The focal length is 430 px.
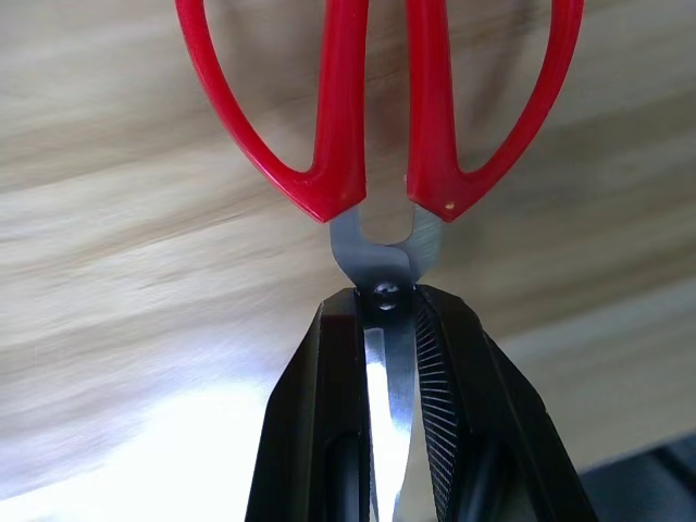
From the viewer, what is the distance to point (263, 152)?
8.7 cm

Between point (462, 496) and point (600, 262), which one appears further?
point (600, 262)

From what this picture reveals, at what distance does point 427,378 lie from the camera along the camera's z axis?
0.262 ft

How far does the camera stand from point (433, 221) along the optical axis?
8.8cm

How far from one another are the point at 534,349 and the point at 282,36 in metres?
0.12

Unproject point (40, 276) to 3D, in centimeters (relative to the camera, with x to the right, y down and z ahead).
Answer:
(-8.4, 0.3, 11.7)

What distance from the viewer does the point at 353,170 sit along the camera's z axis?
83 millimetres

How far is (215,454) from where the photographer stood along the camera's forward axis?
0.468 ft

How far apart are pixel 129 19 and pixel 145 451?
126 millimetres

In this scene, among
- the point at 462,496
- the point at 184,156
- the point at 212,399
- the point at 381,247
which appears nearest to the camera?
the point at 462,496

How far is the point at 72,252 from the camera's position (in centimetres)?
11.6

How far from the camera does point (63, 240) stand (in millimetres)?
115

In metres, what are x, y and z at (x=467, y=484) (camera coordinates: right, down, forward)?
(0.018, 0.033, 0.063)

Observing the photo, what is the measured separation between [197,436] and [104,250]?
0.219ft

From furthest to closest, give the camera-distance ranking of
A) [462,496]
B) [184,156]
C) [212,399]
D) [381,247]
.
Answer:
[212,399] → [184,156] → [381,247] → [462,496]

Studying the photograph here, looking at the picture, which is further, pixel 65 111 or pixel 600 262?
pixel 600 262

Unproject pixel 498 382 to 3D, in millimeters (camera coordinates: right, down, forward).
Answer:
(24, 19, 67)

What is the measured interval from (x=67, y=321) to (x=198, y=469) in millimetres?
64

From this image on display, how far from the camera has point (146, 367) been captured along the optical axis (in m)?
0.13

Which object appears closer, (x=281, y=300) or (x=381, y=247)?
(x=381, y=247)

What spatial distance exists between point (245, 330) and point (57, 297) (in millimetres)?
53

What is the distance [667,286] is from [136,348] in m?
0.17

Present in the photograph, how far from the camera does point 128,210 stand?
0.377 ft
